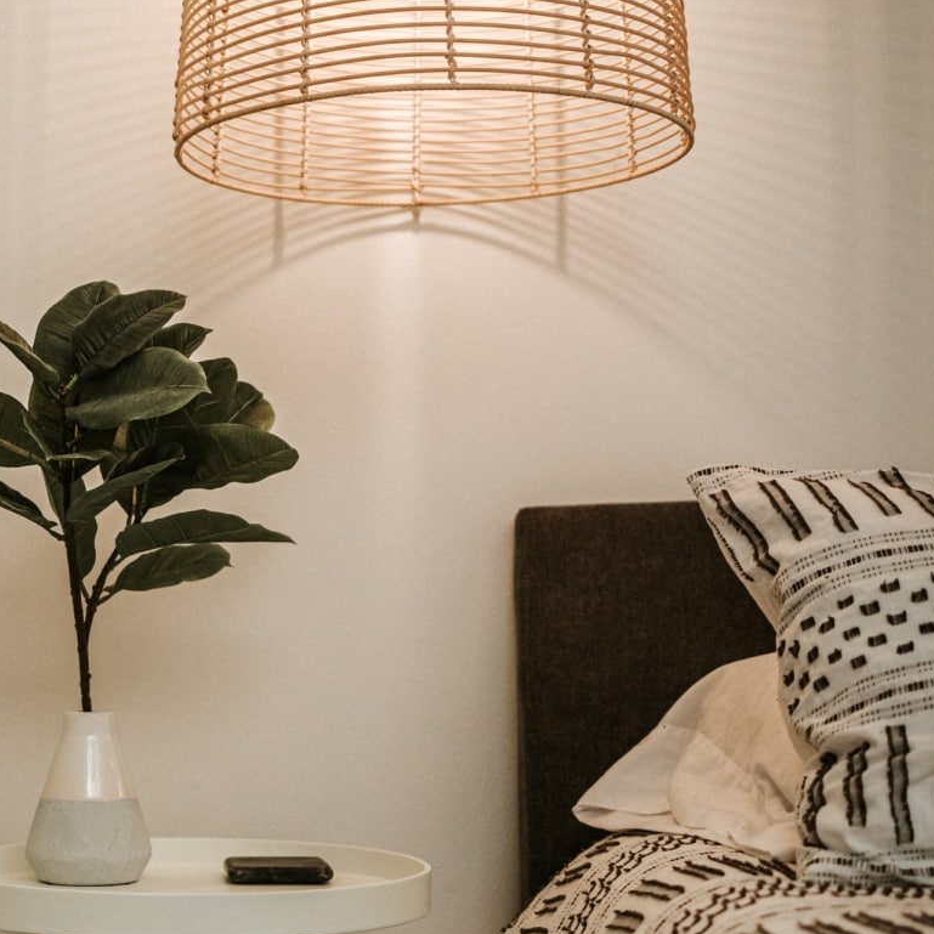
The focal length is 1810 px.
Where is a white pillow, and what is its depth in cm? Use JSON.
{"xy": [712, 768], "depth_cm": 156.6}
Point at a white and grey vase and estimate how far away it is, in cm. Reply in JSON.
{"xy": [88, 811], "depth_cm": 147.1}
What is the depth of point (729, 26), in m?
1.88
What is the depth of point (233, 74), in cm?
143.3
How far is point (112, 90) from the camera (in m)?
1.84
